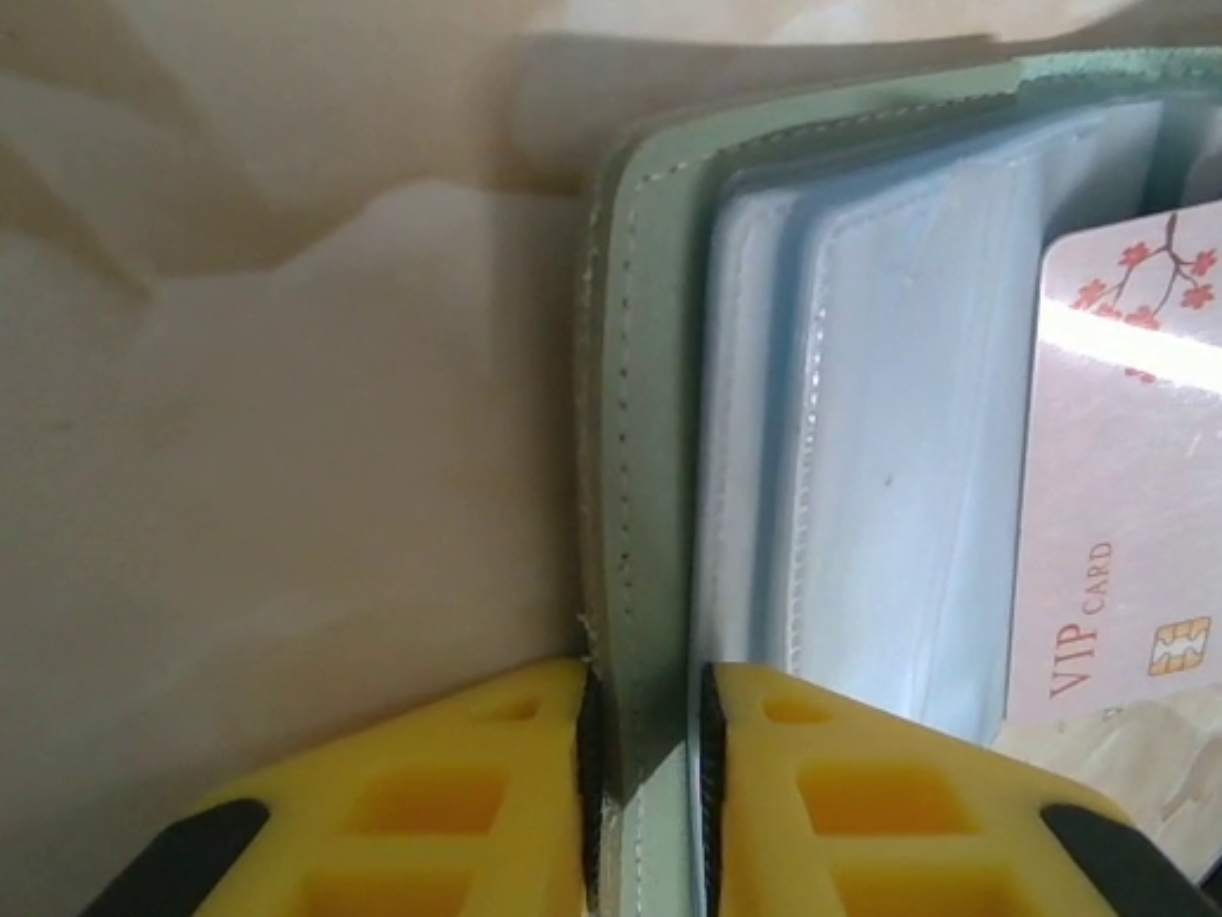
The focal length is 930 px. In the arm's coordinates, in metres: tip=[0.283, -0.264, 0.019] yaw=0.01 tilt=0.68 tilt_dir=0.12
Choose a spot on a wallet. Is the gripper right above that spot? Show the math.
Wallet: at (811, 270)
Going straight down, the gripper lands at: (654, 706)
Offset right in the picture ~ 0.009 m
Offset up in the picture ~ 0.046 m
Picture right, in the arm's axes = (cos(yaw), sin(yaw)) = (cos(0.01), sin(0.01)) = (1.000, 0.010)
Picture up, in the arm's axes = (-sin(yaw), cos(yaw)) = (-0.010, 1.000)
Move = offset right * picture right + offset up * picture up = 0.009 * (1.000, 0.010) + 0.046 * (-0.010, 1.000) = (0.009, 0.046) m
New position = tip + move = (0.283, -0.264) + (0.009, 0.046) = (0.292, -0.218) m
Length of the move = sqrt(0.009**2 + 0.046**2) = 0.047 m
Lined up (within 0.02 m)? 0.047 >= 0.02, so no
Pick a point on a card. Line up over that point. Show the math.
Card: at (1211, 336)
Going straight down, the gripper lands at: (654, 706)
Offset right in the picture ~ 0.072 m
Offset up in the picture ~ 0.029 m
Picture right, in the arm's axes = (cos(yaw), sin(yaw)) = (cos(0.01), sin(0.01)) = (1.000, 0.010)
Picture up, in the arm's axes = (-sin(yaw), cos(yaw)) = (-0.010, 1.000)
Move = offset right * picture right + offset up * picture up = 0.072 * (1.000, 0.010) + 0.029 * (-0.010, 1.000) = (0.072, 0.030) m
New position = tip + move = (0.283, -0.264) + (0.072, 0.030) = (0.355, -0.234) m
Length of the move = sqrt(0.072**2 + 0.030**2) = 0.078 m
Lined up to begin with (within 0.02 m)? 0.078 >= 0.02, so no
